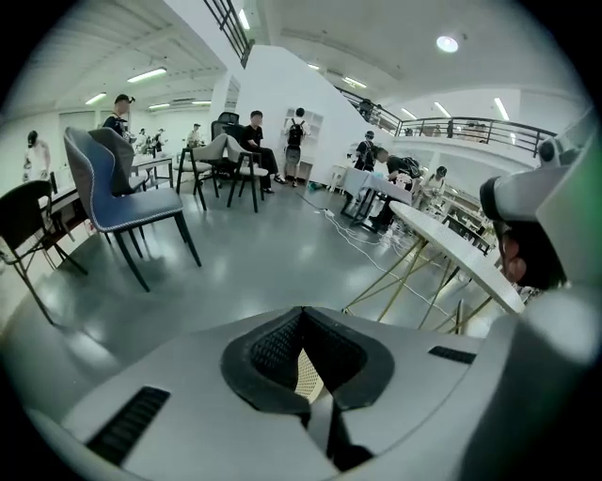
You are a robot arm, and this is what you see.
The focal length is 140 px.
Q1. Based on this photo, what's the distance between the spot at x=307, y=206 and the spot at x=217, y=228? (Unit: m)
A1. Straight line: 1.496 m.

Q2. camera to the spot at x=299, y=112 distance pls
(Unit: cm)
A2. 267.0 cm or so.

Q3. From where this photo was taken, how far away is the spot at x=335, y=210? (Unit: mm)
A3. Maybe 2534 mm.

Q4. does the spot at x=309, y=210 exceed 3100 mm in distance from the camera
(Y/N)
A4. N

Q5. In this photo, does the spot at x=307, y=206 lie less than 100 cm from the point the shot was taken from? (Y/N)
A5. N

